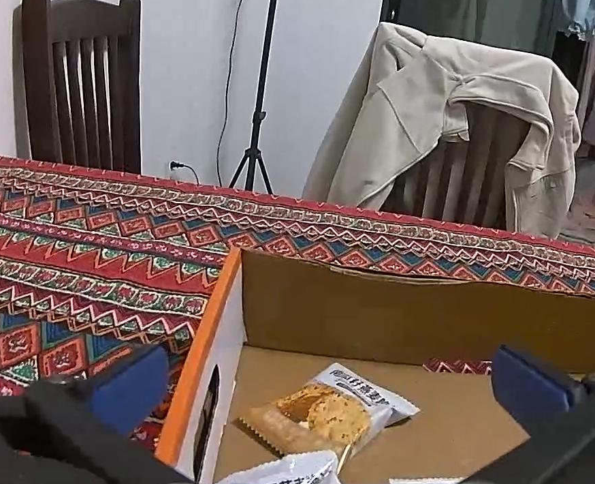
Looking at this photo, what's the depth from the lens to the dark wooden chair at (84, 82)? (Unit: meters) 0.831
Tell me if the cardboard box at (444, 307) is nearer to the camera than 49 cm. yep
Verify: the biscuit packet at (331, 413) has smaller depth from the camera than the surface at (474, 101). yep
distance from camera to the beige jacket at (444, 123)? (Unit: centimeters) 106.2
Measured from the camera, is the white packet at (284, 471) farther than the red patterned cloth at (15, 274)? nope
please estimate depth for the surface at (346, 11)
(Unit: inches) 65.1
